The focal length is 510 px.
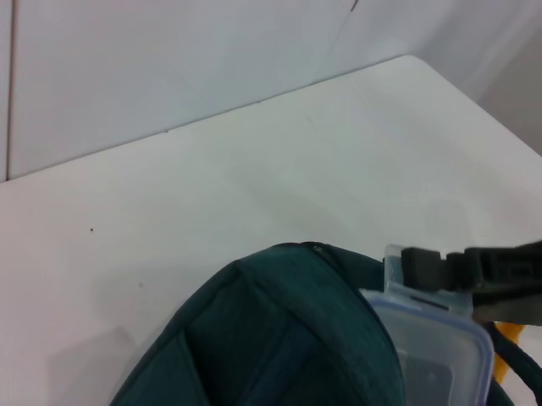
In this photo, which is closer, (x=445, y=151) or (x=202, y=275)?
(x=202, y=275)

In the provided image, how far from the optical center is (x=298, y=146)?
1.845ft

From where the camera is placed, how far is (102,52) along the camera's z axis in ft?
1.204

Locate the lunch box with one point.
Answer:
[436,347]

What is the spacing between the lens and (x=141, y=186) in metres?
0.445

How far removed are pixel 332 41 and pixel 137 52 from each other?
280 millimetres

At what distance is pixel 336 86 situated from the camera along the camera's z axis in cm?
67.1

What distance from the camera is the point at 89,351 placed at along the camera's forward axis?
1.114ft

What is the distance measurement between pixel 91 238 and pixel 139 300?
6.2cm

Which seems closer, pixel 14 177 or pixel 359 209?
pixel 14 177

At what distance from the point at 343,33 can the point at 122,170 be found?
314 millimetres

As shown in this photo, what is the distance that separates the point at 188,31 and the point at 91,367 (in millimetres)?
260

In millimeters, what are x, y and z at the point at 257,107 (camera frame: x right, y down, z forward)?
(-9, -110, 578)

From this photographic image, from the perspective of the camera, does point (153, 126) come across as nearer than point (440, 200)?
Yes

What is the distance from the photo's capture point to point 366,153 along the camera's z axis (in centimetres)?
60.2

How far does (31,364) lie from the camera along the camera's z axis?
0.322 metres

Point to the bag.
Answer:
(271,338)

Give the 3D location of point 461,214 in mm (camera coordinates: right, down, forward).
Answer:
(224, 10, 595)

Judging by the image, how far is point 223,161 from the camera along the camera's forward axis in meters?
0.503
